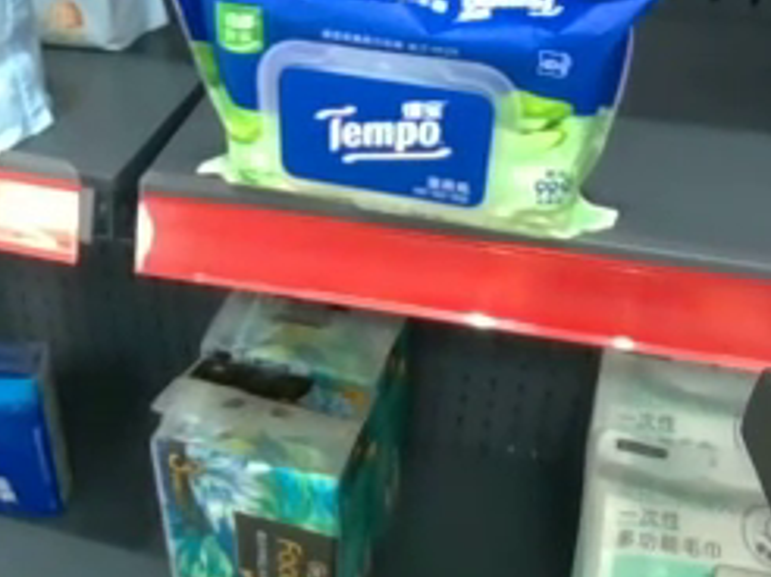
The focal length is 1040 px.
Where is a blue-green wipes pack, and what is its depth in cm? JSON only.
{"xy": [412, 70], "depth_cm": 42.5}
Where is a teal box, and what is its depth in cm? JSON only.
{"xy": [283, 462], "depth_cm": 65.7}
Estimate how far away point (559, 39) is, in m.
0.404
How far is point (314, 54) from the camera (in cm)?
43.6
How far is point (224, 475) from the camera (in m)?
0.677
